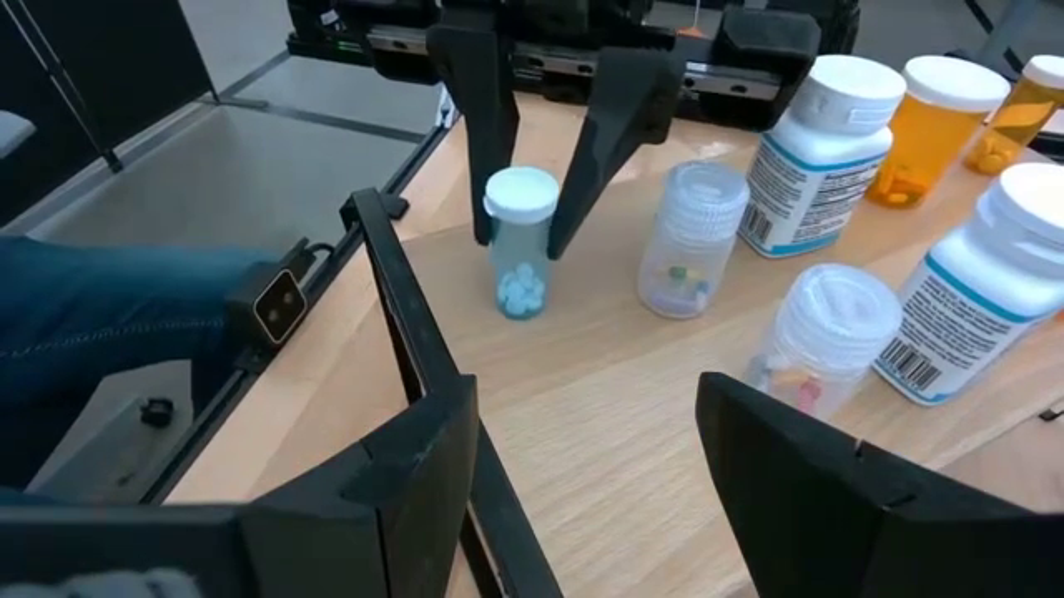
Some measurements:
Operator: The bottle @ 825,147 wider than 10 cm? Yes or no?
Robot: No.
Operator: Measured from the camera's view, what's the offset of the bottle @ 825,147 from the white cap @ 958,85 in left/right, up/down and forward/back?
Robot: 8.0 cm to the left, 3.8 cm down, 3.2 cm back.
